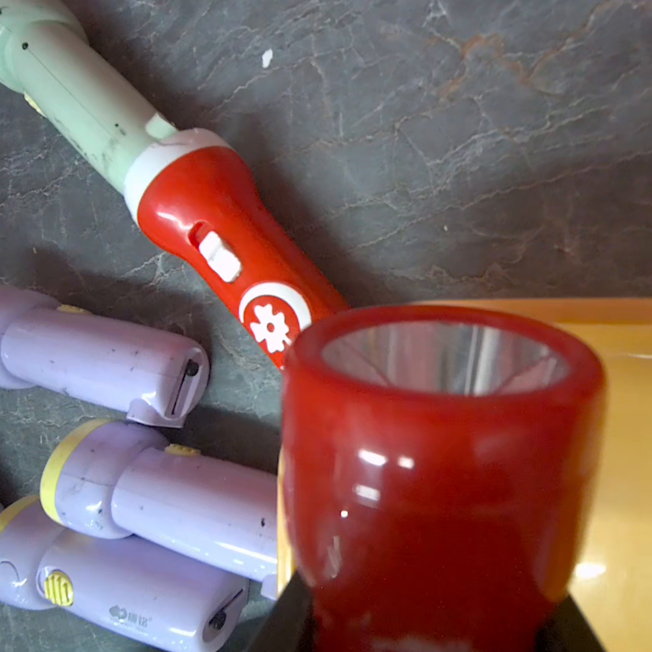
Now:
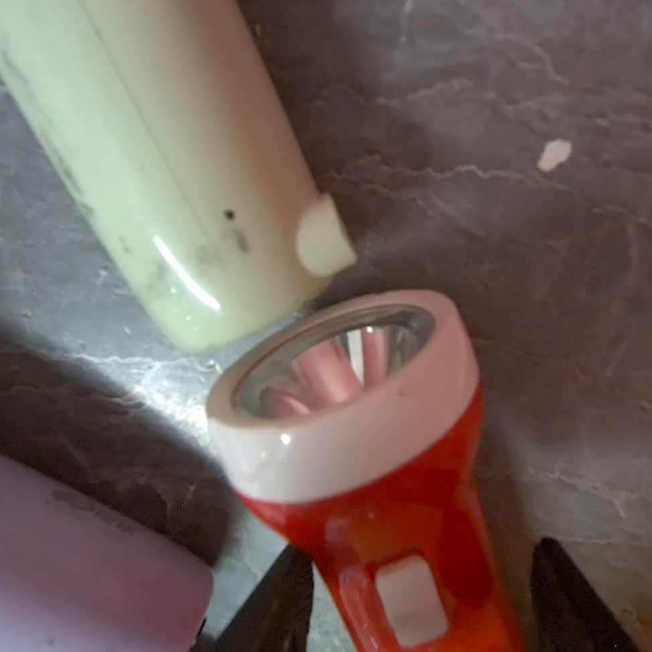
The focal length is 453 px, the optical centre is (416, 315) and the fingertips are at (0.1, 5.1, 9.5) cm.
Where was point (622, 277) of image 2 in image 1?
[321, 85]
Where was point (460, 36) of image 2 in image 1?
[214, 45]
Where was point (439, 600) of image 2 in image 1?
[230, 251]
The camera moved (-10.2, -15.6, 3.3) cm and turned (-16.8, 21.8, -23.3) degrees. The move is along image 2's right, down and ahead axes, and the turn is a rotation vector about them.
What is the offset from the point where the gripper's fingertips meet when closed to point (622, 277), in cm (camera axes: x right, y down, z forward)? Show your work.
In image 1: (321, 85)
Lens distortion: small
Without the rotation = (321, 85) rotated by (16.8, -21.8, 23.3) degrees = (250, -243)
Shift in y = -243 - 277 = -520 px
Pixels from centre = -243 - 315 = -558 px
Depth = (focal length × move down - pixels from centre × move ahead) / shift = (453 × (-15.6) - (-558) × 3.3) / (-520) = (-7066.8 - (-1841.4)) / (-520) = -5225.4 / (-520) = 10.0 cm
Right of the camera = (x - centre x) × depth / focal length = (622 - 416) × 10.0 / 453 = 4.5 cm
Down from the camera = (y - centre y) × depth / focal length = (277 - 315) × 10.0 / 453 = -0.8 cm
Offset = (right, down, depth) - fingertips = (4.5, -0.8, 10.0) - (0.1, 5.1, 9.5) = (4.4, -5.9, 0.5) cm
Between the fingers? no
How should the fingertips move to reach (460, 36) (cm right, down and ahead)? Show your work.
In image 1: (214, 45)
Lens distortion: small
Without the rotation = (214, 45) rotated by (16.8, -21.8, 23.3) degrees = (92, -473)
Shift in y = -473 - 36 = -509 px
Pixels from centre = -473 - 315 = -788 px
Depth = (focal length × move down - pixels from centre × move ahead) / shift = (453 × (-15.6) - (-788) × 3.3) / (-509) = (-7066.8 - (-2600.4)) / (-509) = -4466.4 / (-509) = 8.8 cm
Right of the camera ≈ 0.9 cm
Down from the camera ≈ -5.0 cm
Offset = (right, down, depth) - fingertips = (0.9, -5.0, 8.8) - (0.1, 5.1, 9.5) = (0.8, -10.1, -0.7) cm
Between the fingers? no
